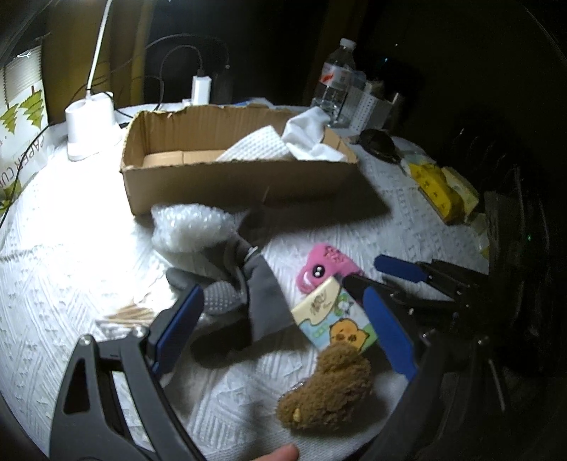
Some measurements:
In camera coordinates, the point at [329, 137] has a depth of 292 millimetres.
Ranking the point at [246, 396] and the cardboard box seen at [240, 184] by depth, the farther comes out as the cardboard box seen at [240, 184].
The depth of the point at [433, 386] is 42 millimetres.
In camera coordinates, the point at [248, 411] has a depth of 115 millimetres.
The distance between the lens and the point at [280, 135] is 312 millimetres.
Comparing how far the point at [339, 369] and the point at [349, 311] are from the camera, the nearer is the point at [339, 369].
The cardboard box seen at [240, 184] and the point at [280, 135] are 149 millimetres apart.
